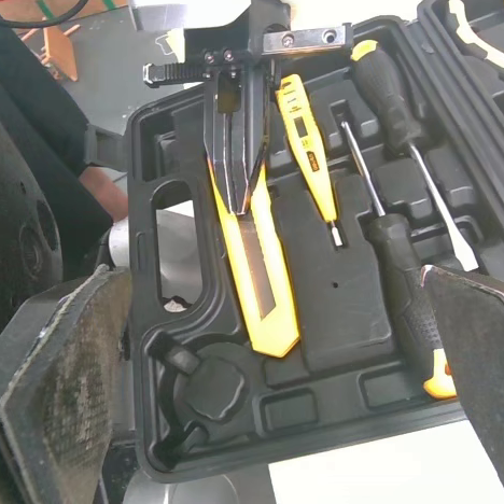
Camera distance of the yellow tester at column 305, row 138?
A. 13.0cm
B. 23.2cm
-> B.
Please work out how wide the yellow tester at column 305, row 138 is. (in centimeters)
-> 1.4cm
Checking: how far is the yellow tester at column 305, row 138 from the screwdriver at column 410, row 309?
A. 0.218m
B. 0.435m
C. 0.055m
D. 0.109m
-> D.
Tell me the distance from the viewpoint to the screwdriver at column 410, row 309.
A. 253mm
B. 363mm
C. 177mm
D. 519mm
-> C.
